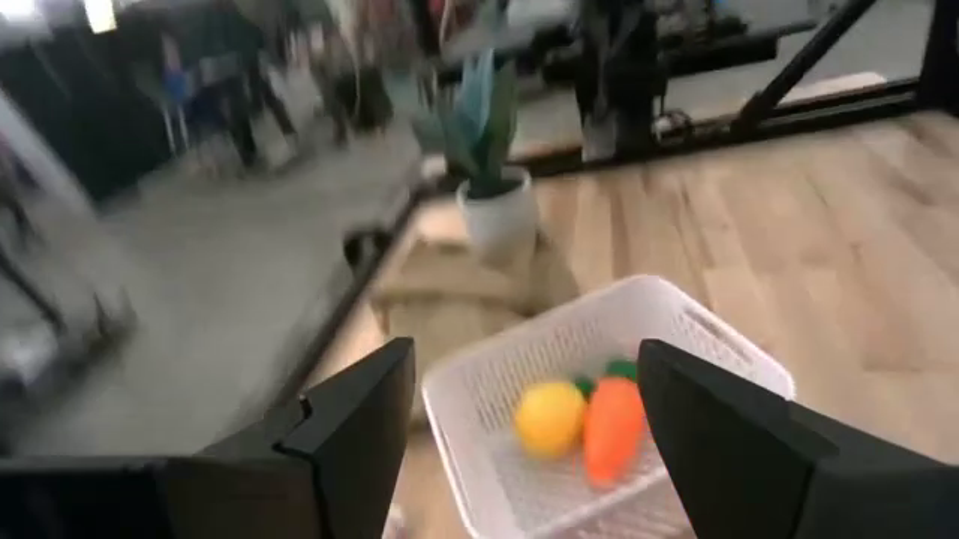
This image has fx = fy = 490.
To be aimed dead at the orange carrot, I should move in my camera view down.
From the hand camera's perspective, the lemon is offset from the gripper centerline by 0.14 m down.
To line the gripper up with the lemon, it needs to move 0.03 m right.
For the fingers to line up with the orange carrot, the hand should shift 0.07 m right.
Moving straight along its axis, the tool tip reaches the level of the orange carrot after 0.17 m.
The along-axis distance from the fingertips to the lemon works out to 0.18 m.
